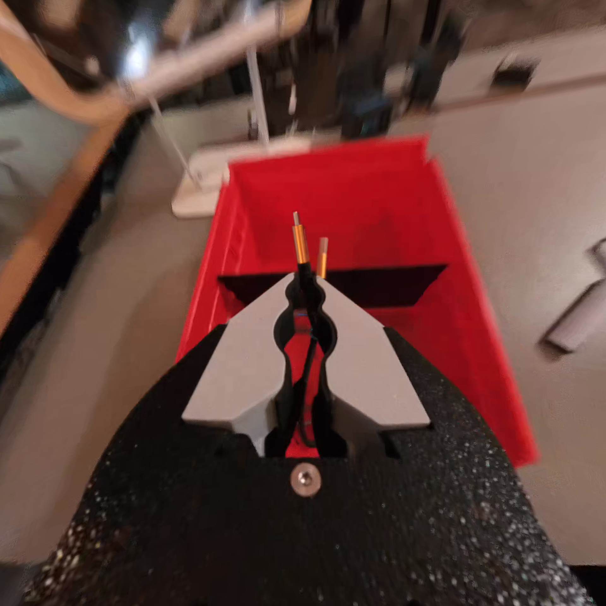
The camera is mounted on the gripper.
Q1. Please tell me whether the red bin seen at (360, 203) or the surface at (109, 209) is farther from the camera.
A1. the surface at (109, 209)

Q2. I need to know which is nearer the camera, the surface at (211, 215) or the grey hub seen at (570, 324).
A2. the grey hub seen at (570, 324)

Q3. Say the depth of the surface at (296, 510). In centimeters, please. A rough figure will do. Don't use digits.
A3. five centimetres

Q4. In this image, is the surface at (514, 160) over 20 centimetres away from the camera?
A4. yes

Q5. Which of the surface at (130, 80) or the surface at (173, 509) is the shorter distance from the camera?
A5. the surface at (173, 509)

Q6. What is the direct line distance between the red bin seen at (360, 203) and the grey hub seen at (570, 324)? In centimeters, please. A rough figure will do. Don't use digits.
A6. twenty-five centimetres

